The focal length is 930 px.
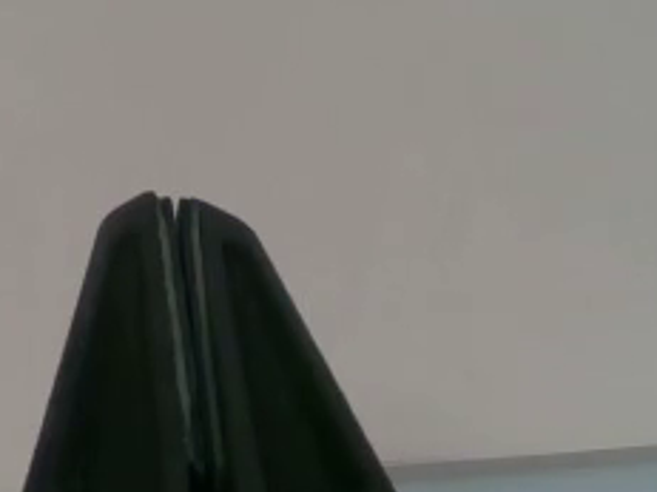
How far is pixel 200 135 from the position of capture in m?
0.387

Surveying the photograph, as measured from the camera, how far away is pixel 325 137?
40.0 cm

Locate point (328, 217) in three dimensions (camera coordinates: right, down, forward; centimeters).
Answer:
(-0.1, -1.1, 37.4)

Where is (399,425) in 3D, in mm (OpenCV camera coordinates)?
(22, 61, 329)

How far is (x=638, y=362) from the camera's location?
1.189ft

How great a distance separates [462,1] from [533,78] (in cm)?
5.5

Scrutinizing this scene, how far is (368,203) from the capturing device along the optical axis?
383mm

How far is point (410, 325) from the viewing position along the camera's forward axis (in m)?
0.352

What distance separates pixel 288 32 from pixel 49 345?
193 millimetres

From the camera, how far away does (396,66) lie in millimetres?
432

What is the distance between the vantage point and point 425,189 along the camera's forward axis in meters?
0.392

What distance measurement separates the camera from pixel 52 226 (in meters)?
0.346

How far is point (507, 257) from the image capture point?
0.379 meters

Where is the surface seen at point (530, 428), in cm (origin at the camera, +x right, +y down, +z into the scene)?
(6.5, 6.2, 33.9)

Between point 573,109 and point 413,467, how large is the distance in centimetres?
18.7

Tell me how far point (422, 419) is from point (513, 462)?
0.032 meters

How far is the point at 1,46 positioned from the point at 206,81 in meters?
0.093

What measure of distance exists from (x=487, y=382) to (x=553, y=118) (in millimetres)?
137
